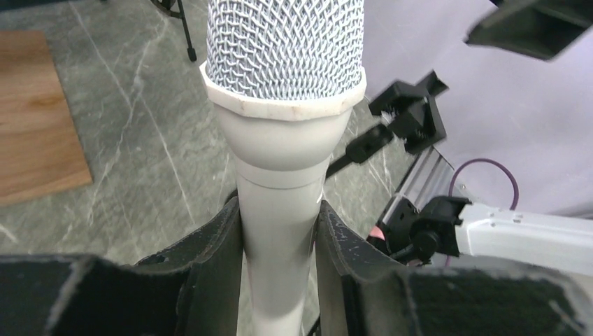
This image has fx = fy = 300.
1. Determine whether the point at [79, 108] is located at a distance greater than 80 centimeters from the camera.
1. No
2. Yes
1. No
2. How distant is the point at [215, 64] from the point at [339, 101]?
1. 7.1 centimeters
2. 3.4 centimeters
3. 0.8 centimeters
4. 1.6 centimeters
2. 3.4 centimeters
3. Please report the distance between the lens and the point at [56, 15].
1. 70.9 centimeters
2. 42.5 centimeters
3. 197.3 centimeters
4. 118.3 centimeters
2. 42.5 centimeters
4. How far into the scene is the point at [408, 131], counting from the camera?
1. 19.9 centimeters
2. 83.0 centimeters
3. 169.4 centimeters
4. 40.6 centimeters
1. 19.9 centimeters
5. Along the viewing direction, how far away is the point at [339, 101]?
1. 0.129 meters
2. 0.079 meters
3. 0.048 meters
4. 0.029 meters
2. 0.079 meters
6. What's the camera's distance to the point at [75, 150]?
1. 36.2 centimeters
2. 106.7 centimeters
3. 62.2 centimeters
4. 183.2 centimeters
1. 36.2 centimeters
